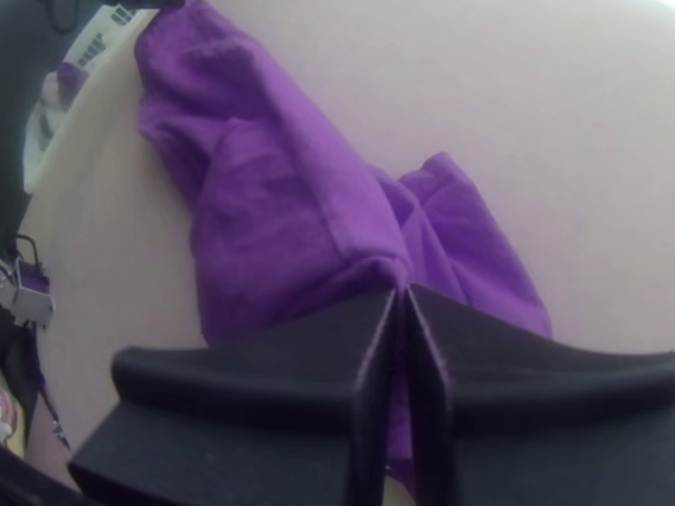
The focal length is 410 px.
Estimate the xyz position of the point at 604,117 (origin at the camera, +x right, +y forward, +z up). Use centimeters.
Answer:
(16.9, 20.9, 8.3)

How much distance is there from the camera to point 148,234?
394 millimetres

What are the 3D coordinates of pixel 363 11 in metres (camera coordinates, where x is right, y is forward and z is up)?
(0.018, 0.327, 0.221)

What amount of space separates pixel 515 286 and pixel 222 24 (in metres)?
0.374

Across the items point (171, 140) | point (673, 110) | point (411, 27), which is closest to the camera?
point (673, 110)

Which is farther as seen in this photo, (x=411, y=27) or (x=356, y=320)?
(x=411, y=27)

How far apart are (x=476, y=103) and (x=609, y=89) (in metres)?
0.095

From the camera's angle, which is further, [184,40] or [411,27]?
[184,40]

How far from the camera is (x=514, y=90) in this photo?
0.797 ft

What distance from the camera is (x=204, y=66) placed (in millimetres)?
337

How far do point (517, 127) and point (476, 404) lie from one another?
24.4 centimetres

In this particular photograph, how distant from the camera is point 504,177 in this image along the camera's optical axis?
0.236 m

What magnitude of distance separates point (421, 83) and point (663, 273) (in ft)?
0.703

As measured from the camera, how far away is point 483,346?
0.054 meters

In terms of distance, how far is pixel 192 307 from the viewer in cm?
33.7

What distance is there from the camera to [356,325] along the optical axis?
6.9 cm

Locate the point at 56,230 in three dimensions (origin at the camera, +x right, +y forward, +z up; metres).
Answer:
(-0.449, 0.533, 0.014)

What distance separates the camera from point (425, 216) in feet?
0.704

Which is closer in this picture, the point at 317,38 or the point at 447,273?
the point at 447,273

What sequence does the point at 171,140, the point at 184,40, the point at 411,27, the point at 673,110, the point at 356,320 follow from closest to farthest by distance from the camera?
the point at 356,320
the point at 673,110
the point at 411,27
the point at 171,140
the point at 184,40

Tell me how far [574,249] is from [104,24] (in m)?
1.154

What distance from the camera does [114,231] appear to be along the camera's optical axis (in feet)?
1.417

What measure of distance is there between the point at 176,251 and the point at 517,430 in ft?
1.208
